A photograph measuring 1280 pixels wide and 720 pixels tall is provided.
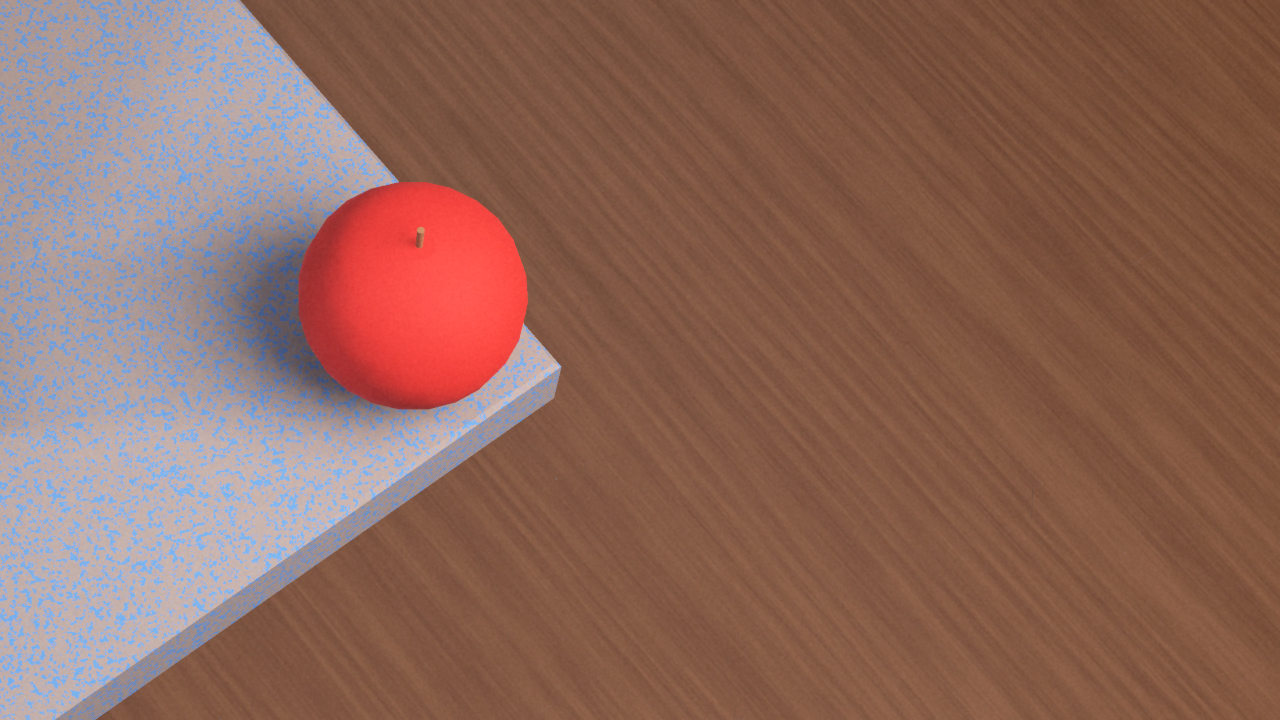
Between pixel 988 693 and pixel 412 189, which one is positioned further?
pixel 988 693

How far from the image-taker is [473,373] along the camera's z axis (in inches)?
36.01

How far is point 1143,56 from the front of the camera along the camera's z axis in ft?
7.308

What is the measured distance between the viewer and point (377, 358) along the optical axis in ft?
2.958

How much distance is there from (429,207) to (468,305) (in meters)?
0.037

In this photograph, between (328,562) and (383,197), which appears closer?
(383,197)

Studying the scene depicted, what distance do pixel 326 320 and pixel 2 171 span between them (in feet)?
0.496

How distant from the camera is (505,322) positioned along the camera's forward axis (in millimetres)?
914

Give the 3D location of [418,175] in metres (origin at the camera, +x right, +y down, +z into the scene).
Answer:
(-0.170, -0.141, 2.089)

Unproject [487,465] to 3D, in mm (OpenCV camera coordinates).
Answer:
(-111, 77, 1989)

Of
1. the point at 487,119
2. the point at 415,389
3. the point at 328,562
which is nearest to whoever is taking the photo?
the point at 415,389

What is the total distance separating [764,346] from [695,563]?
188mm

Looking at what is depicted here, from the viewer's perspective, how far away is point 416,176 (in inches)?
82.23

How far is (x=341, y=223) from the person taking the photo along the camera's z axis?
912mm

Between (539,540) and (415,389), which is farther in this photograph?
(539,540)

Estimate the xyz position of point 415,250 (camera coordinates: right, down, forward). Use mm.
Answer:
(-74, -36, 900)

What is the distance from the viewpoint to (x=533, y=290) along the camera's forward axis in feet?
6.752

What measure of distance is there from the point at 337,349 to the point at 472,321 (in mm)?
46

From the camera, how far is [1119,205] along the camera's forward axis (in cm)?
216.0

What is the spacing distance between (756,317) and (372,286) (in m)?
1.189

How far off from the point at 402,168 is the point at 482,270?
1197 millimetres

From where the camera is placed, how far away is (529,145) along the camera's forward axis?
6.936ft

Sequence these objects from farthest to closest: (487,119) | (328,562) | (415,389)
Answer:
(487,119) → (328,562) → (415,389)
